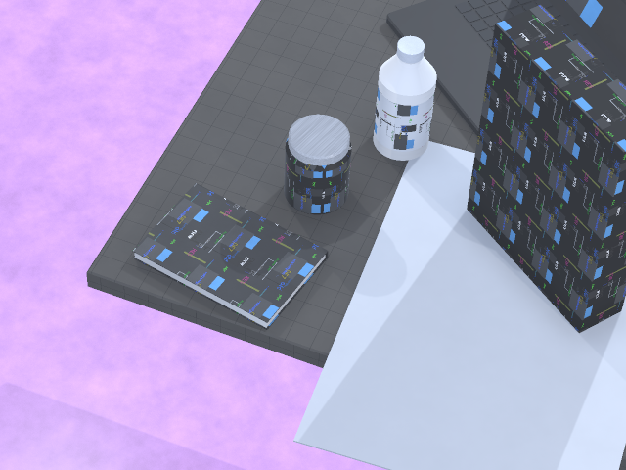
Question: Find the distance between the book @ [231, 256] and the camera.
Answer: Roughly 1.93 m.

Question: Find the distance between the jar @ [317, 164] and the camera.
Answer: Roughly 1.92 m.

Question: Find the distance between the bottle @ [405, 102] and the camera.
Answer: Roughly 1.97 m.

Question: Find the distance between the point at [237, 247] and the camera.
Answer: Roughly 1.94 m.

Question: Find the distance between the box @ [555, 165] and the camera.
Answer: Roughly 1.79 m.

Question: Find the distance between the point at [460, 50] and the camera.
Answer: Roughly 2.15 m.

Question: does the camera sit more than 2 m from the point at [12, 191]
Write 1 for yes and 0 for no.
Answer: 1

Question: The point at [600, 49] is how far from the camera?
Answer: The camera is 2.16 m from the point at [600, 49].

